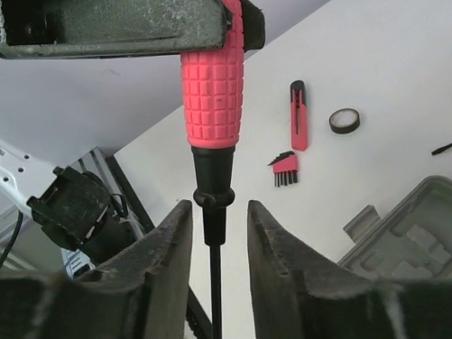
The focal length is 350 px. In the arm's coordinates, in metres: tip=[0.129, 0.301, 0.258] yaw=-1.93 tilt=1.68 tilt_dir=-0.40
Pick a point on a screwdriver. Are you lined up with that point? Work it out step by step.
Screwdriver: pixel (212, 73)
Where the gripper would land if lowered straight down: (219, 207)
Error right in the picture ≈ 0.022 m
Error up in the picture ≈ 0.008 m
Picture right, in the arm's axes = (cos(yaw), sin(yaw)) = (cos(-1.93), sin(-1.93)) = (-0.352, -0.936)
Picture up, in the arm's axes = (-sin(yaw), cos(yaw)) = (0.936, -0.352)
Move = error right × picture right + error up × picture up = 0.022 × (-0.352, -0.936) + 0.008 × (0.936, -0.352) = (0.000, -0.023) m
Goal = tip + move = (0.129, 0.301) + (0.000, -0.023) = (0.129, 0.278) m
Distance to move = √(0.000² + (-0.023)²) = 0.023 m
Lined up (within 0.02 m)? 0.023 ≥ 0.02, so no
